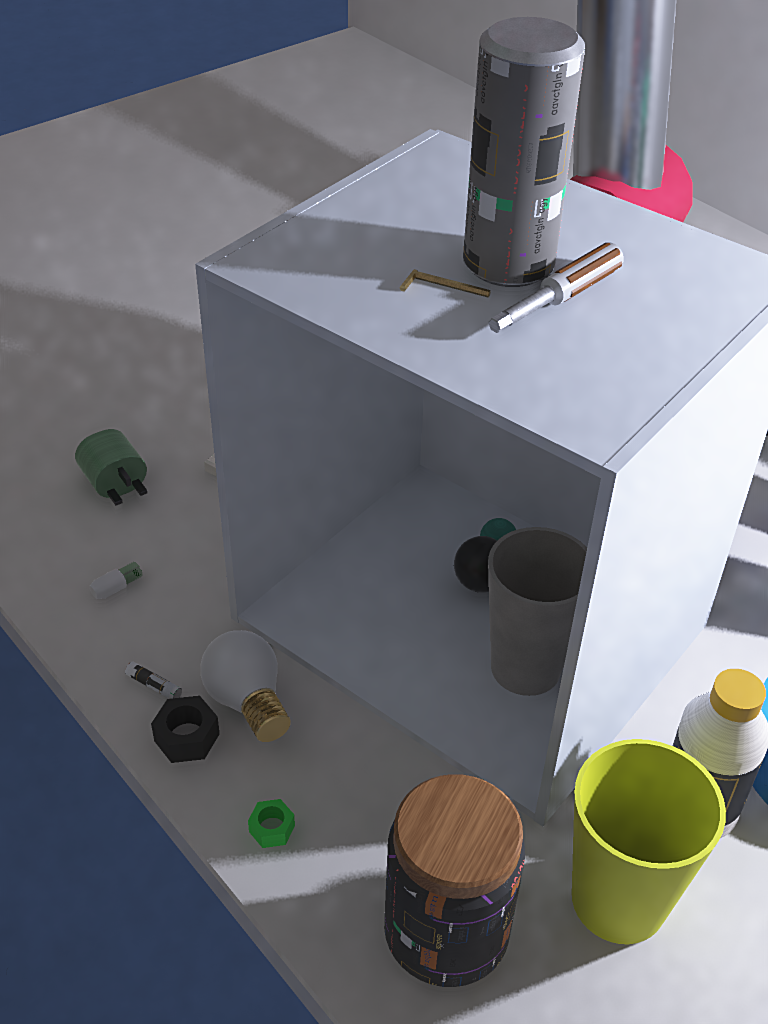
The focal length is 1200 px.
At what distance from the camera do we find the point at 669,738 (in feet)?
2.72

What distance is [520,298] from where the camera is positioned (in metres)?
0.67

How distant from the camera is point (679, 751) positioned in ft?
2.26

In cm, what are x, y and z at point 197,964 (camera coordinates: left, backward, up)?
(22.0, -141.3, -53.3)

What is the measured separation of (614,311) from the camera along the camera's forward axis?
66.2cm

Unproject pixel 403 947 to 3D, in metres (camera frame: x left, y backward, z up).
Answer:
(-0.011, -0.683, -0.248)

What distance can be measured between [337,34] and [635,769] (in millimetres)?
1299

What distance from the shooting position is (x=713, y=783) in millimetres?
674

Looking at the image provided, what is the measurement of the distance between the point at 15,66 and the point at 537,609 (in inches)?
115.31

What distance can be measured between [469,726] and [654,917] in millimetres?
185

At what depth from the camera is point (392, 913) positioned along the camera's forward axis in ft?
2.22

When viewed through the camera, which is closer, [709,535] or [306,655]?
[709,535]

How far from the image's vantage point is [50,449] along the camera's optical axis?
1.03 meters

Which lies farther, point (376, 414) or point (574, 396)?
point (376, 414)

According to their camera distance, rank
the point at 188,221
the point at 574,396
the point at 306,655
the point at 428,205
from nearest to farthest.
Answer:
the point at 574,396
the point at 428,205
the point at 306,655
the point at 188,221

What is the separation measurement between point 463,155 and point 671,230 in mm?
152

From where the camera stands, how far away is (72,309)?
1186 millimetres
